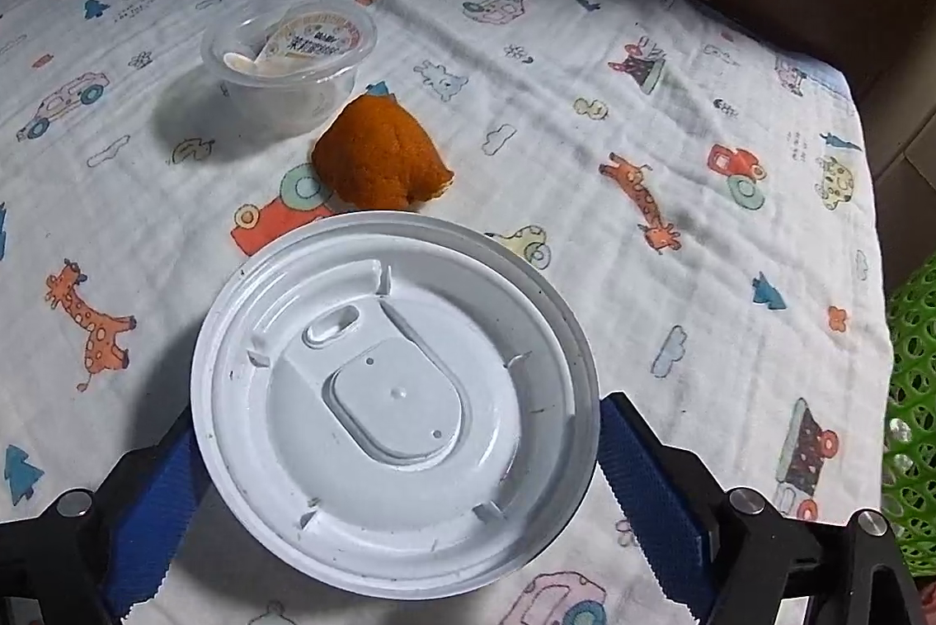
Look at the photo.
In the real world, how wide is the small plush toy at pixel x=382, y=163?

The physical width of the small plush toy at pixel x=382, y=163 comes out to 4.3 centimeters.

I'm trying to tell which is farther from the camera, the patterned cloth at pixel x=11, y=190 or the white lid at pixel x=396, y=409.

Of the patterned cloth at pixel x=11, y=190 and the white lid at pixel x=396, y=409, the one sitting further away is the patterned cloth.

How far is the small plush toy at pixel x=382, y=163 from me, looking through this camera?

Measured from the camera, the small plush toy at pixel x=382, y=163 is 16.7 centimeters away.

